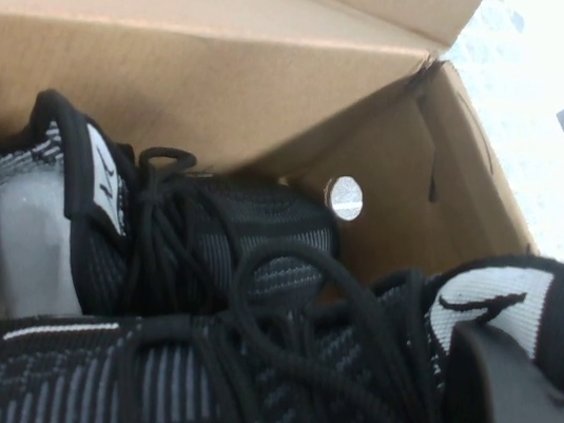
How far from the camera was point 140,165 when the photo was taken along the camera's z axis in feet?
0.717

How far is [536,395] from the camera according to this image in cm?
8.6

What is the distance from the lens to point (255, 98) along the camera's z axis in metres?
0.270

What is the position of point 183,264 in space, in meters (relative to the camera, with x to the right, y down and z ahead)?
(-0.033, 0.018, 0.213)

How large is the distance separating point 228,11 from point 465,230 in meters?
0.146

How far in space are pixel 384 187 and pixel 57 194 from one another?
0.591 ft

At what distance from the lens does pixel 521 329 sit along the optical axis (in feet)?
0.327

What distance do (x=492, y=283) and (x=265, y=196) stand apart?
196 millimetres

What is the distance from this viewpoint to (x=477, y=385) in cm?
8.8

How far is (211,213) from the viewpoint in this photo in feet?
0.812

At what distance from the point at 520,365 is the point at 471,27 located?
1.750 feet

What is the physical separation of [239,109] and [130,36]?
77mm

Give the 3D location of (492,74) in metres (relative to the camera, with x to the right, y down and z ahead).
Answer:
(0.181, -0.118, 0.562)

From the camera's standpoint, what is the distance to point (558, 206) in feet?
1.736

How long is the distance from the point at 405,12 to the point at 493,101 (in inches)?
9.90

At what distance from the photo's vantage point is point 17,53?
189 mm

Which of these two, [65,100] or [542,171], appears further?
[542,171]

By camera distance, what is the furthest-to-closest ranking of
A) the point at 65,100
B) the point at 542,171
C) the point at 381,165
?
the point at 542,171 → the point at 381,165 → the point at 65,100

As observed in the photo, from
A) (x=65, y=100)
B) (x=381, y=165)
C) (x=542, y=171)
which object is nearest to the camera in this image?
(x=65, y=100)

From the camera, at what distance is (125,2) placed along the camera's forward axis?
20.6cm

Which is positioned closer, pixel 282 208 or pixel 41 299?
pixel 41 299

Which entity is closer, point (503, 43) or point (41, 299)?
point (41, 299)

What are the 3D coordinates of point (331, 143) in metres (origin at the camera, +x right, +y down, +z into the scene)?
(0.027, -0.037, 0.349)
